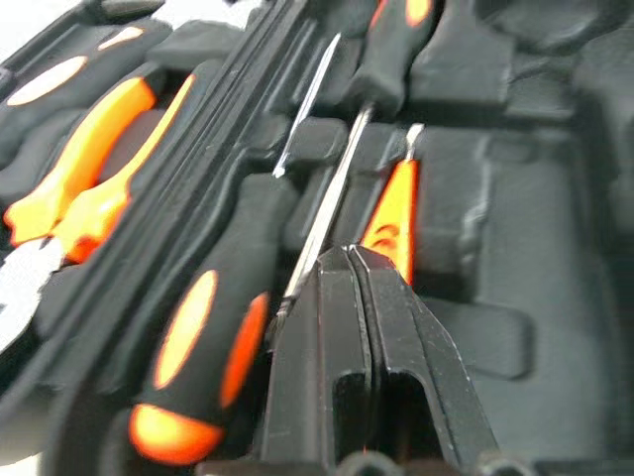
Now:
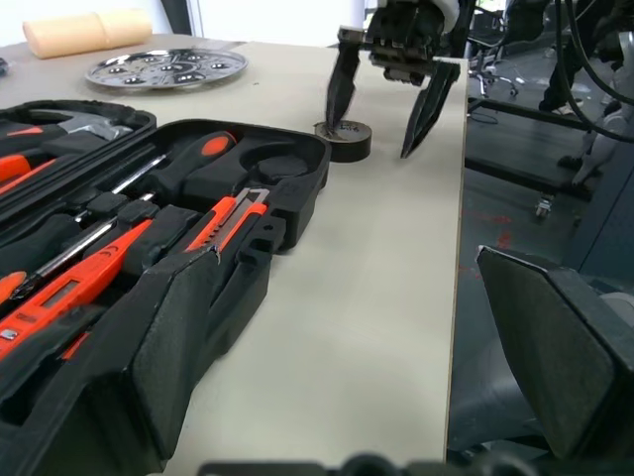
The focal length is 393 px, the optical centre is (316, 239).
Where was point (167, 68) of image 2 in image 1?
out of view
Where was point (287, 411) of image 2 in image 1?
out of view
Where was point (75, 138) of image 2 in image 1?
[191, 34]
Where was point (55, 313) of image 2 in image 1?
hidden
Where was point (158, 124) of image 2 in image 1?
out of view
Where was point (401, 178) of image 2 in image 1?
out of view
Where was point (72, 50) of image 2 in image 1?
out of view
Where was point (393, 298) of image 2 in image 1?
out of view
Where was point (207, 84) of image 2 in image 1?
out of view
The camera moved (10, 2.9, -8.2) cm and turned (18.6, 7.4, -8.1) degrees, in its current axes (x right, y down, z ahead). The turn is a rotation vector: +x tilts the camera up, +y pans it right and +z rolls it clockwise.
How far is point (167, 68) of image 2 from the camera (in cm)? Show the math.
In image 1: out of view, so can't triangulate
Estimated depth ≈ 50.9 cm
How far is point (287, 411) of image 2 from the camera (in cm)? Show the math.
In image 1: out of view, so can't triangulate
Estimated depth ≈ 13.7 cm
